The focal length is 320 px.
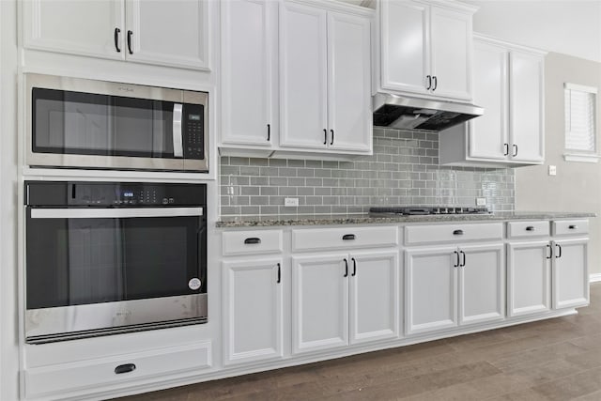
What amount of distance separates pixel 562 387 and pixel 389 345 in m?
0.97

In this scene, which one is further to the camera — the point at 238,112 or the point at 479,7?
the point at 479,7

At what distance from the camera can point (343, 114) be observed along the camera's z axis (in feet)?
7.77

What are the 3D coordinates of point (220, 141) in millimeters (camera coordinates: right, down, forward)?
(-527, -388, 2082)

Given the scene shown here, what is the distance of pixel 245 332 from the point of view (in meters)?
1.86

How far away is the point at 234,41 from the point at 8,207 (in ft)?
5.07

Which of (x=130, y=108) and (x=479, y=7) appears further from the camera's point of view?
(x=479, y=7)

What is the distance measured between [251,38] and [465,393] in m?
2.51

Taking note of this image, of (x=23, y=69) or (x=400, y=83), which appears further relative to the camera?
(x=400, y=83)

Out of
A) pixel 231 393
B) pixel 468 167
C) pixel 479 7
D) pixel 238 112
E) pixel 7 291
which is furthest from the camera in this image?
pixel 468 167

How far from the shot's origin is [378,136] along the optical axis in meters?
2.92

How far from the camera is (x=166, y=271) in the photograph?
174 cm

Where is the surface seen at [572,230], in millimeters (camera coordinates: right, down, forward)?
(2432, 269, 2836)

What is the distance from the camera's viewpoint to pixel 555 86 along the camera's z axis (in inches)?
152

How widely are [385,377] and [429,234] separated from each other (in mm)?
1006

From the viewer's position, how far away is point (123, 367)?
5.40 feet

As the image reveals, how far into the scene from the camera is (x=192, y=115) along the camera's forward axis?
179 centimetres

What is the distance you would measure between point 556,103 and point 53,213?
5.06m

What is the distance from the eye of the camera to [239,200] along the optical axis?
8.29 feet

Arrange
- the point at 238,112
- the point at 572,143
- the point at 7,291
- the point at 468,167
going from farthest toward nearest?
the point at 572,143 > the point at 468,167 > the point at 238,112 > the point at 7,291

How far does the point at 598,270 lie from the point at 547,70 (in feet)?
8.63

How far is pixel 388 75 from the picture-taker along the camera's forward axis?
2412 mm

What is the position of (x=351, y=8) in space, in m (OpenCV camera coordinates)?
(0.38, -1.42, 2.36)
